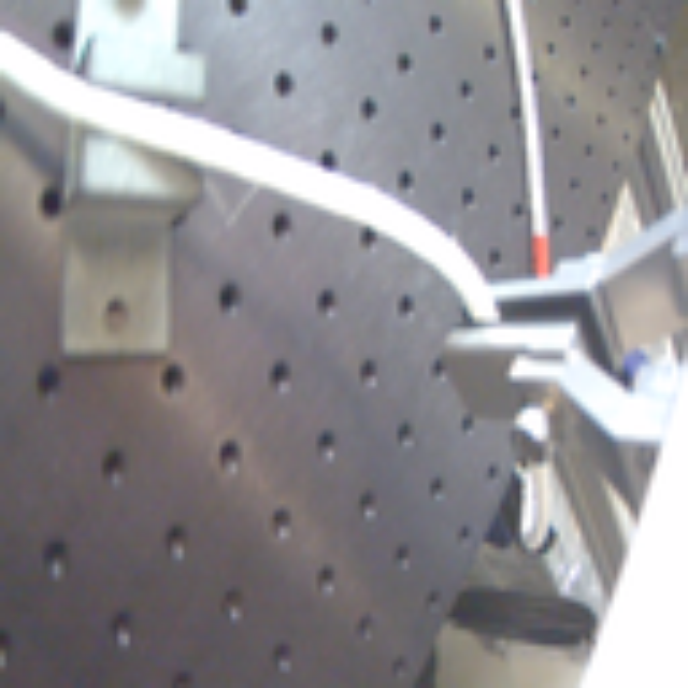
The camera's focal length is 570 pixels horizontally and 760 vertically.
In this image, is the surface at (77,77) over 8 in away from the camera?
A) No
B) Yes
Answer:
A)
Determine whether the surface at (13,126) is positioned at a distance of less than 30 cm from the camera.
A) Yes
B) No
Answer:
A)
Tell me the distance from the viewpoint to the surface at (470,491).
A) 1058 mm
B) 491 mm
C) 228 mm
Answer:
C)
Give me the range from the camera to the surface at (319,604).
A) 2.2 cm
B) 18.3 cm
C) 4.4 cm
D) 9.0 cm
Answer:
B)
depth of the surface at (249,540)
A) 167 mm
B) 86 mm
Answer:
A)
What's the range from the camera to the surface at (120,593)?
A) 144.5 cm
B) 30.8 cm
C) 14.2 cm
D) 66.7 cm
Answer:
C)
